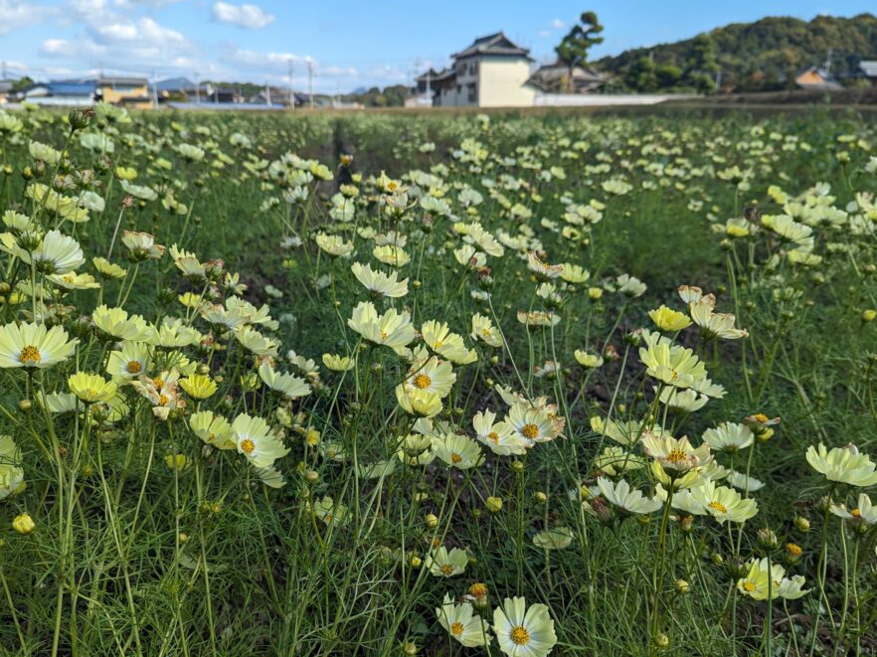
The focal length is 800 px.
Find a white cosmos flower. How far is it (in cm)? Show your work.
Position in the image: (524, 630)
Edges: (497, 607), (548, 654)
Apparent size = √((548 − 497)² + (654 − 607)²) = 69 px
Physical size ≈ 5.4 cm
Depth = focal length × physical size ÷ apparent size = 800 × 5.4 ÷ 69 = 62.6 cm
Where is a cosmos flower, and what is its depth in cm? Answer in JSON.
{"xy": [28, 345], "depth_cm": 61.1}
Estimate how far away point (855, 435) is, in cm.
68.3
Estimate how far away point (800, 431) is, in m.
0.69
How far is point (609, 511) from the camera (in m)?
0.62
